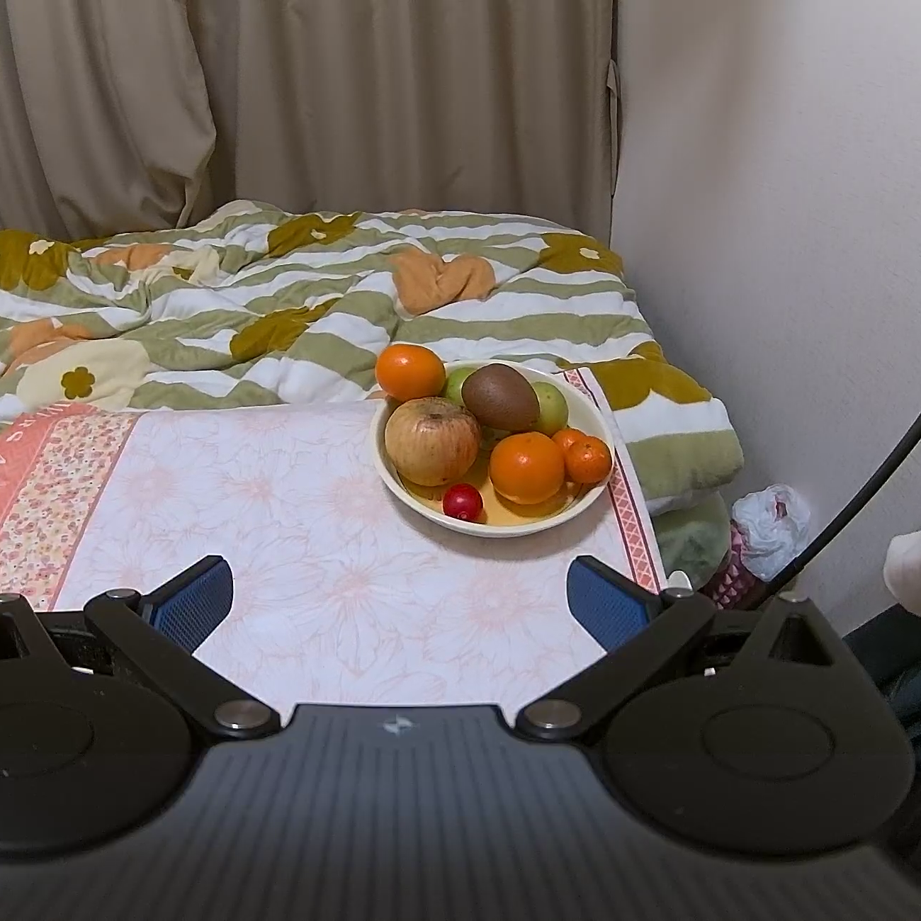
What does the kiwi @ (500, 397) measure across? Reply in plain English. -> Around 6.0 centimetres, I'd say.
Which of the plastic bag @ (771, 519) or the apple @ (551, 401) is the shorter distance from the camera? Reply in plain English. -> The apple.
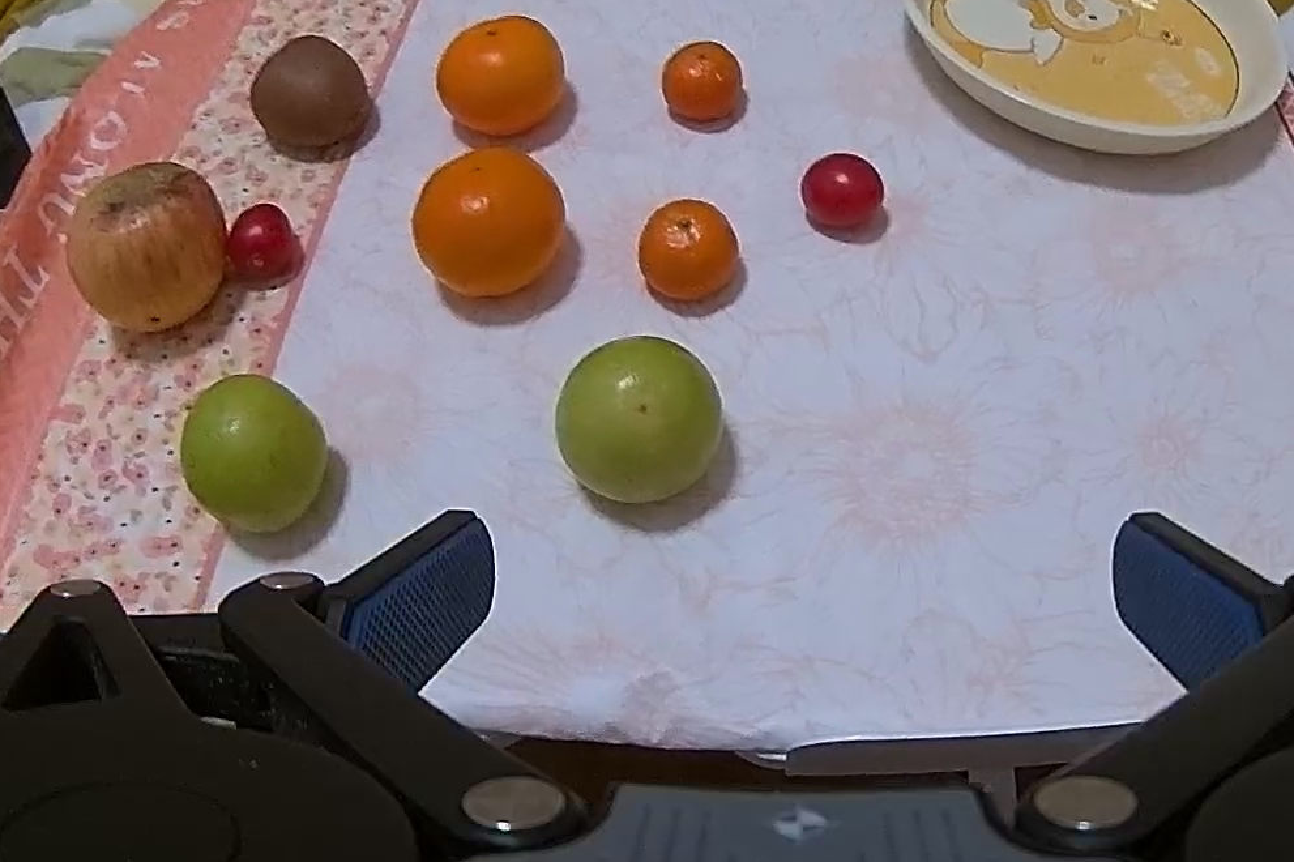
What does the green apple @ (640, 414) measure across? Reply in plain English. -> Around 5.2 centimetres, I'd say.
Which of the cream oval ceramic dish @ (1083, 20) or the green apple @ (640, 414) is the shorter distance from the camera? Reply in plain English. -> The green apple.
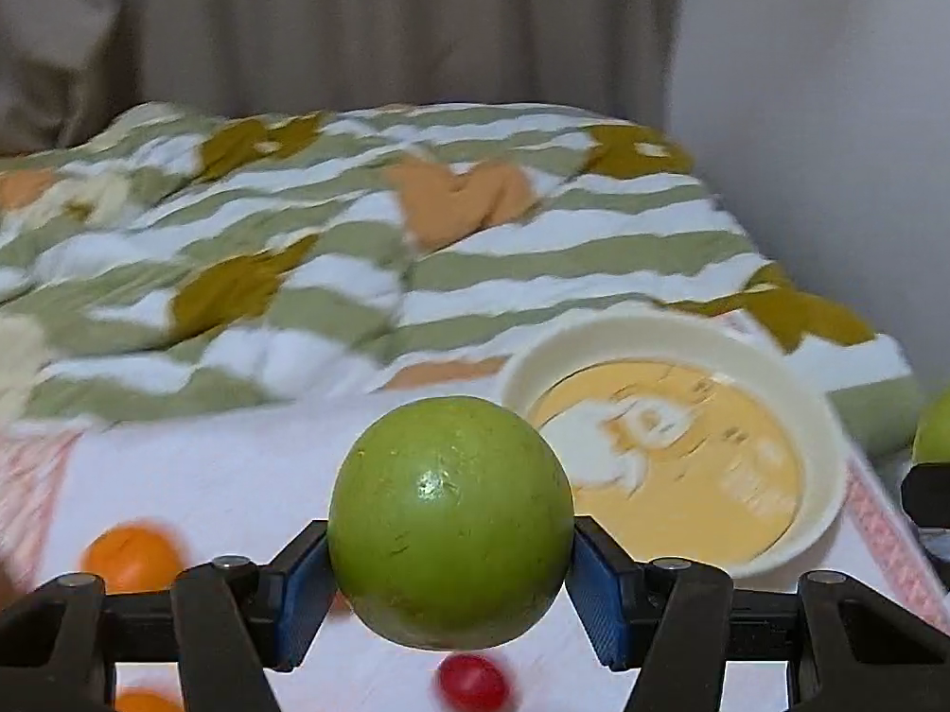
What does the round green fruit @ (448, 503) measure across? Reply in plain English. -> Around 4.5 centimetres, I'd say.
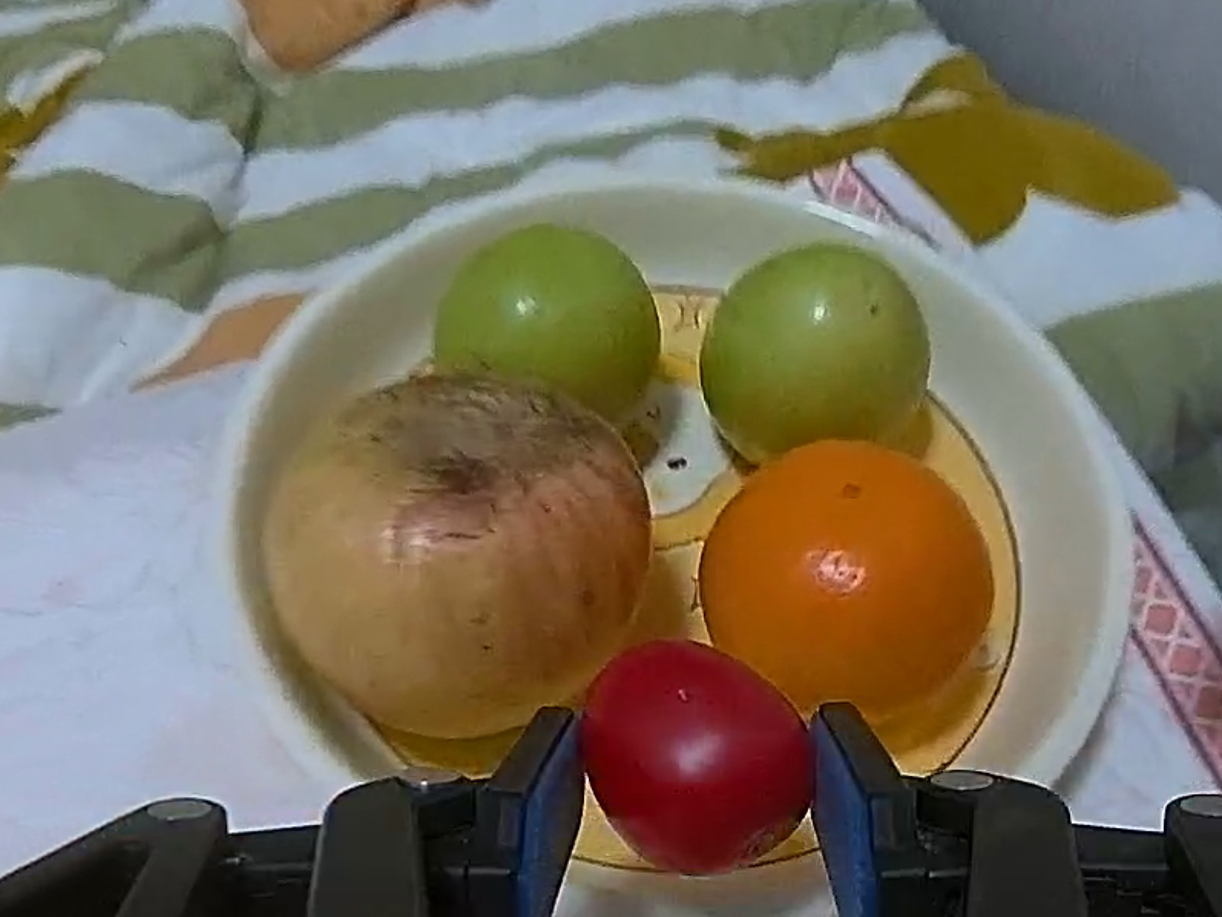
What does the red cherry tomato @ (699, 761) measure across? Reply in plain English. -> Around 2.7 centimetres, I'd say.
